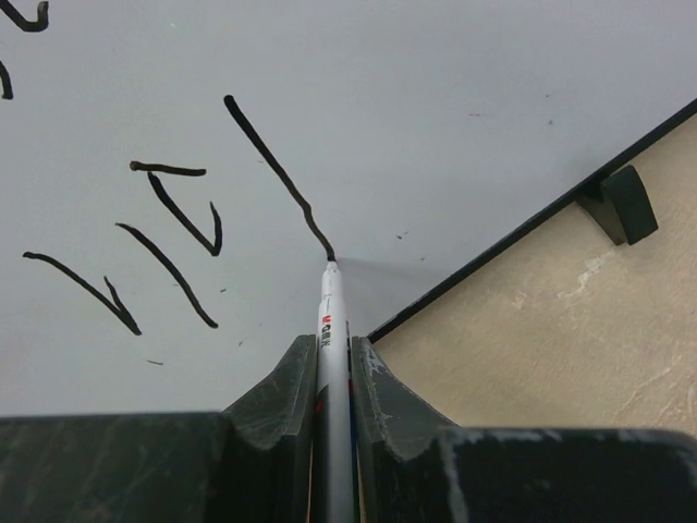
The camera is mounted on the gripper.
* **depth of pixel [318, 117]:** 0.164m
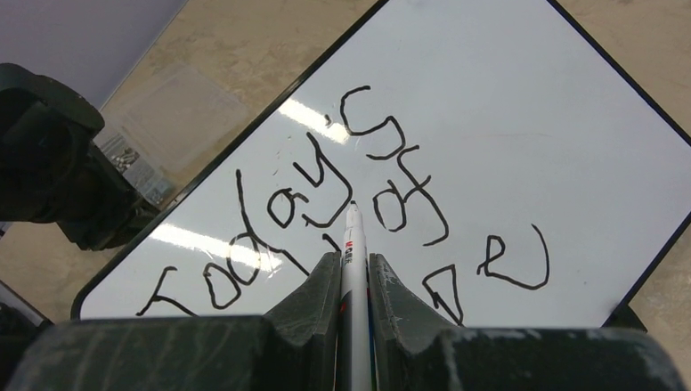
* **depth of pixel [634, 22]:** 0.424m
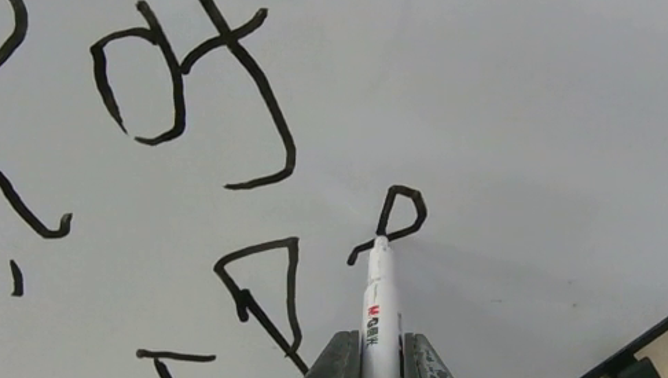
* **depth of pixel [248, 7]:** 0.163m
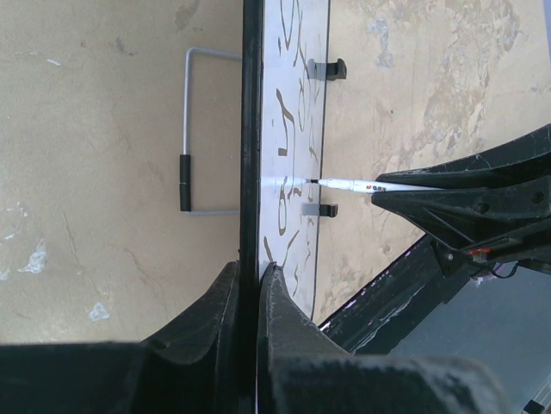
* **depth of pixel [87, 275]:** 0.322m
